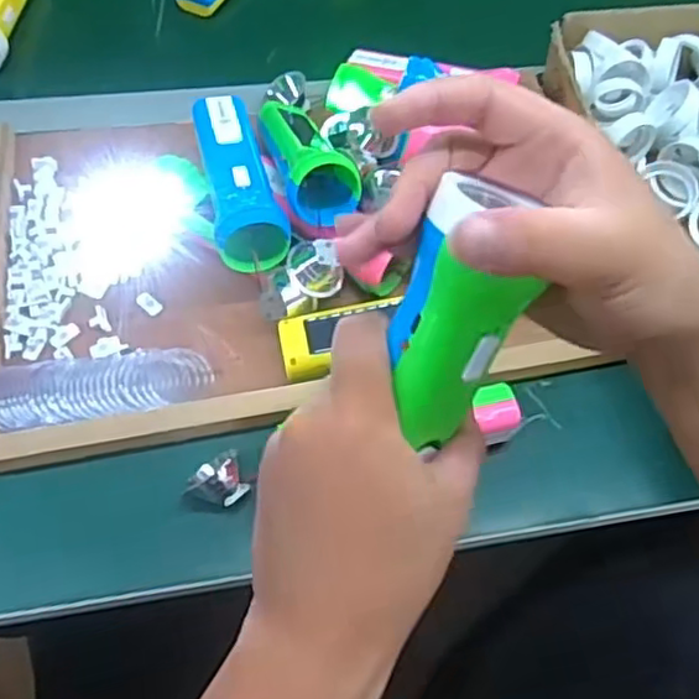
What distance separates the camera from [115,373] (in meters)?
0.531

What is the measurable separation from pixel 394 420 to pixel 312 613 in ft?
0.235

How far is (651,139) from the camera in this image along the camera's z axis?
2.019 ft

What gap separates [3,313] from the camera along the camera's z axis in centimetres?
54.5

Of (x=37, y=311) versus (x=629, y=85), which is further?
(x=629, y=85)

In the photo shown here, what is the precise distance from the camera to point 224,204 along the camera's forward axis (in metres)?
0.523

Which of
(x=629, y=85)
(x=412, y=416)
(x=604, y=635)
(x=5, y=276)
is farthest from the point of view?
(x=629, y=85)

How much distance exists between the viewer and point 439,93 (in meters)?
0.257

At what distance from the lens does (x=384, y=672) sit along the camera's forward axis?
0.277m

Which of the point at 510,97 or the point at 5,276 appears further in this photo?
the point at 5,276

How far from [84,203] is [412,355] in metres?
0.415

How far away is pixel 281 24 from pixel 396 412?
0.682m

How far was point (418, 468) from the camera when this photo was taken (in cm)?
28.5

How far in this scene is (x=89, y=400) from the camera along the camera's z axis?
1.697ft

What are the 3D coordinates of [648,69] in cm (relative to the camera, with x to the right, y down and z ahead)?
(26.3, -24.5, 63.2)

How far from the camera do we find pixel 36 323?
1.795 feet

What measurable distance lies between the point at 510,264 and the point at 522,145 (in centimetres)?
5.8

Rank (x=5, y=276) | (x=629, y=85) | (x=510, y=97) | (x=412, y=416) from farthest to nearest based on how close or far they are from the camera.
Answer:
(x=629, y=85)
(x=5, y=276)
(x=412, y=416)
(x=510, y=97)

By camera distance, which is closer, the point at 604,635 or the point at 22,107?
the point at 604,635

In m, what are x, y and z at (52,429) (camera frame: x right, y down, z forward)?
(-0.190, 0.050, 0.501)

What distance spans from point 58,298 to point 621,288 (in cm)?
43.3

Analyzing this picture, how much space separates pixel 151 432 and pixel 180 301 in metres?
0.104

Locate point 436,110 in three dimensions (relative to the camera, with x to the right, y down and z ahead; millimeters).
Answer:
(31, -85, 260)
